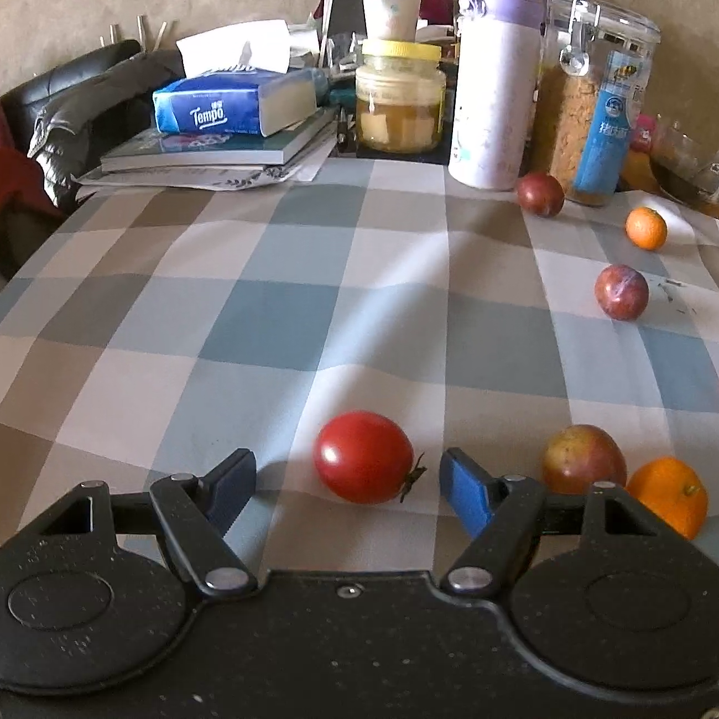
Tell me which is wider in reality: the yellow-lidded jar or the red tomato @ [363, 456]. yellow-lidded jar
Using the reddish apple as the origin, is the yellow-lidded jar up or down along the image's vertical axis? up
what's the camera-frame offset from the red tomato @ [363, 456] to the yellow-lidded jar @ [399, 99] (left/right, up/down, forward/back)? (in centimeters) Count left and down and forward as positive. -4, -27, 18
Quick one: in the image, is the orange @ [670, 495] right of the yellow-lidded jar or left of it? right
The yellow-lidded jar is fixed in place; which horizontal direction should the reddish apple be shifted to reach it? left
To reach the yellow-lidded jar, which is stationary, would the orange @ [670, 495] move closer to the camera or farther from the camera? farther
Judging by the image, which way, down or up, should the orange @ [670, 495] go to reach the yellow-lidded jar? up
